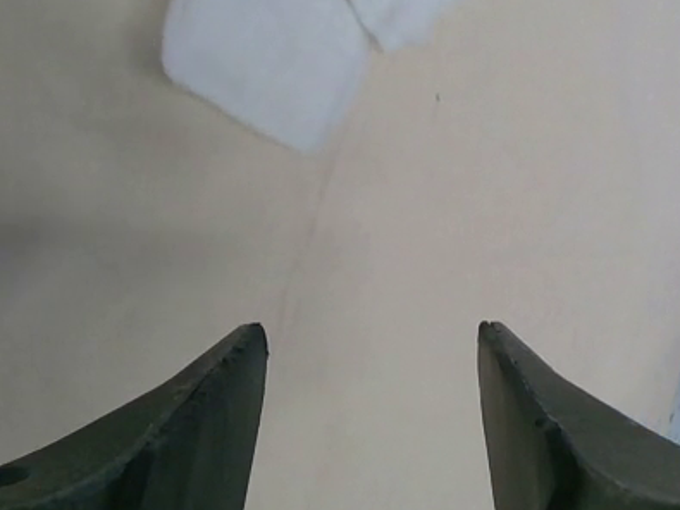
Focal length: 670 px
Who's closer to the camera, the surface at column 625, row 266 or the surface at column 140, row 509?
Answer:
the surface at column 140, row 509
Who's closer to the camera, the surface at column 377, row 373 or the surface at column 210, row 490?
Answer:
the surface at column 210, row 490
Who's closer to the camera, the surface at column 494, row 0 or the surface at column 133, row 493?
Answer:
the surface at column 133, row 493
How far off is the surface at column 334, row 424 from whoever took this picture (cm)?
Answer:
~25.6 cm
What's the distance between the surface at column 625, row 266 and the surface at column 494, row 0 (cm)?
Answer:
~19.2 cm
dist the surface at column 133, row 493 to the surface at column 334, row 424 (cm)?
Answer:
~18.5 cm
